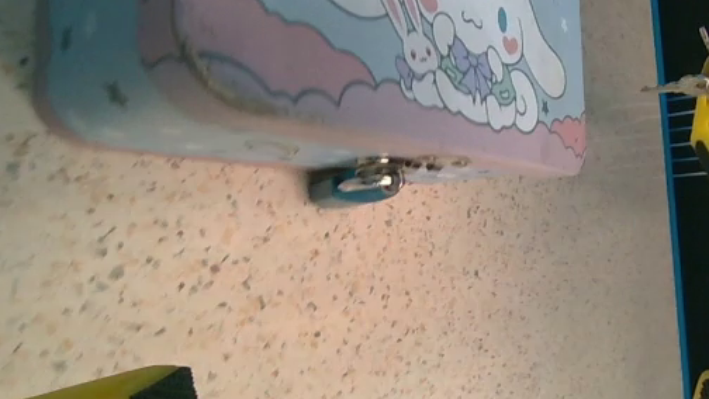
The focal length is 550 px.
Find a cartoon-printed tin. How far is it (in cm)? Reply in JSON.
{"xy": [315, 14], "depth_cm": 11.2}
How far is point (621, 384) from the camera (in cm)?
44.5
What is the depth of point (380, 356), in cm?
22.7
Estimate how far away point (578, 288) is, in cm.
39.0
